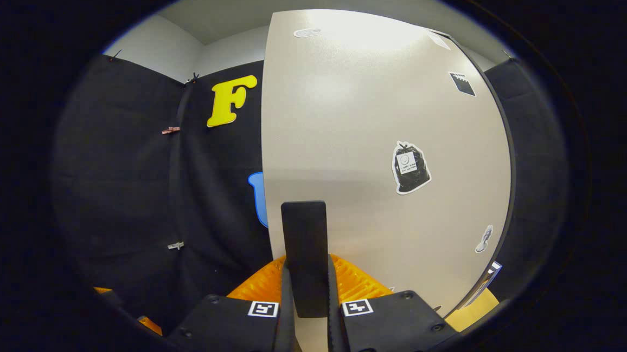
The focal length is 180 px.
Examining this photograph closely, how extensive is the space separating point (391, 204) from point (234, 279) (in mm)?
806

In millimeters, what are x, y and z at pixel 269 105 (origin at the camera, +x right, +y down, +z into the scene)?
(-41, -77, 151)

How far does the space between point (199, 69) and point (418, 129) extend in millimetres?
1113

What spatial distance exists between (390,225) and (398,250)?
0.035m

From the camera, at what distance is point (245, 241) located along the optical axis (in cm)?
59.5

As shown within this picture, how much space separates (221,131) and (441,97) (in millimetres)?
734

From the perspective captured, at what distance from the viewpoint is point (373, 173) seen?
6.07 inches

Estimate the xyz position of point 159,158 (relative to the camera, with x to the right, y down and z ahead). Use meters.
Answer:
(-0.685, -0.091, 0.551)

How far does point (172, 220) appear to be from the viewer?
55.3 cm

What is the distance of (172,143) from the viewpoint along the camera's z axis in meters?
0.578

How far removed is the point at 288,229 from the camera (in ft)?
0.370

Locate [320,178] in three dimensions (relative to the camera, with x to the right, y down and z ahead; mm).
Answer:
(6, 3, 152)

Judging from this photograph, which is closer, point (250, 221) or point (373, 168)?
point (373, 168)

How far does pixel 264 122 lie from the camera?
150mm

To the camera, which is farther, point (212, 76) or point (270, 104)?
point (212, 76)

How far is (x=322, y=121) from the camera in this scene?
0.151m

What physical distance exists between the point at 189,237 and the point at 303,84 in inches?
30.71

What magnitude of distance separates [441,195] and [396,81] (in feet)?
0.484

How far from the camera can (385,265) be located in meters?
0.150

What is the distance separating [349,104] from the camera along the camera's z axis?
0.153 metres
